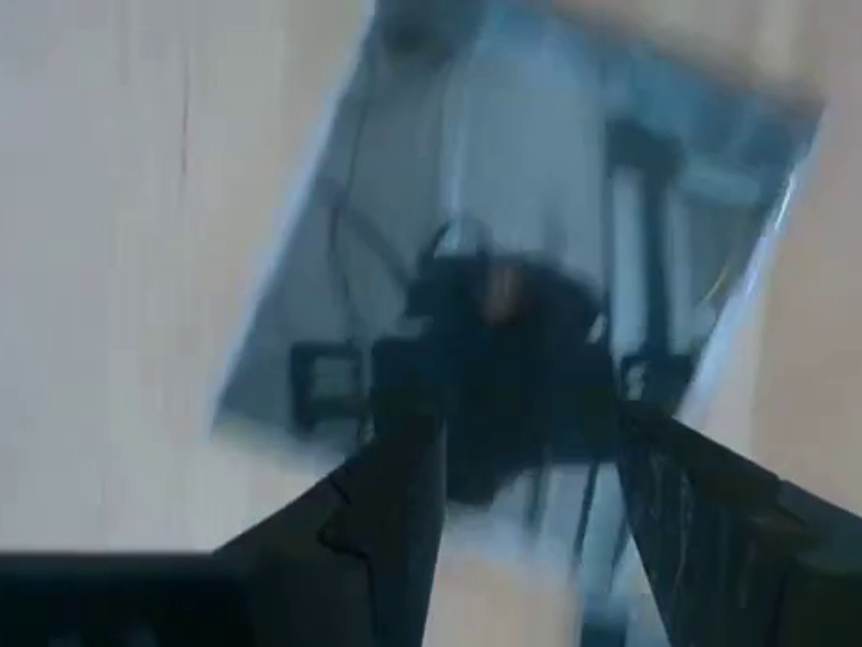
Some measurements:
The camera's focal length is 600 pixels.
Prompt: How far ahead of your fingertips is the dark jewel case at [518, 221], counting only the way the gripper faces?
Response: 0.072 m

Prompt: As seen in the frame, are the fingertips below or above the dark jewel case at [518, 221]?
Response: below

